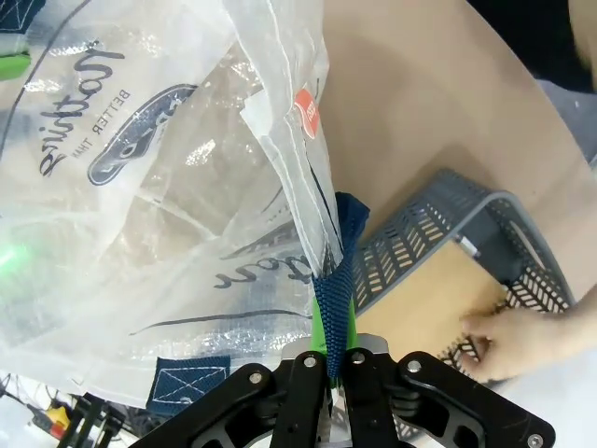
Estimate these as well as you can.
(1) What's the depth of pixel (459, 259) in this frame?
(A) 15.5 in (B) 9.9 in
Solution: A
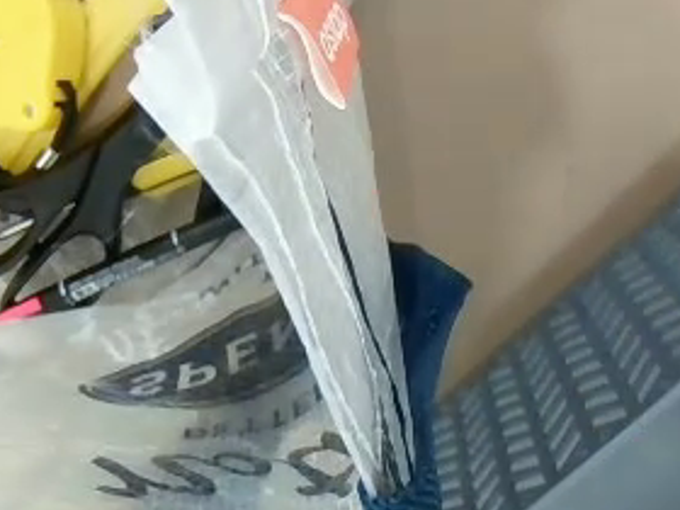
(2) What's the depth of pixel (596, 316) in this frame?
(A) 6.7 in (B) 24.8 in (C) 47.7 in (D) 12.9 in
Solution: D
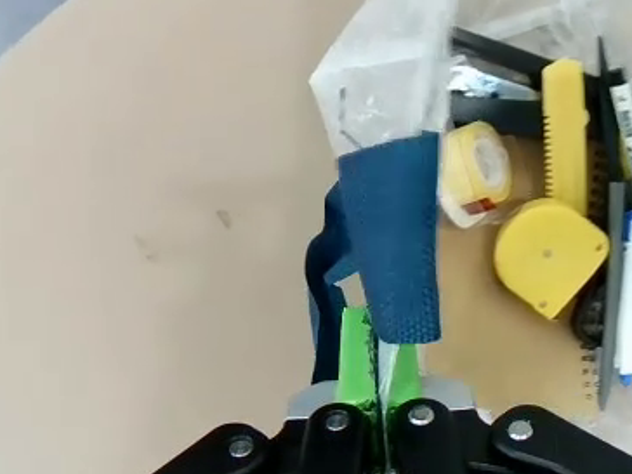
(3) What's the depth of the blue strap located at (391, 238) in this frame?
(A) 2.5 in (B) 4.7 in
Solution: B
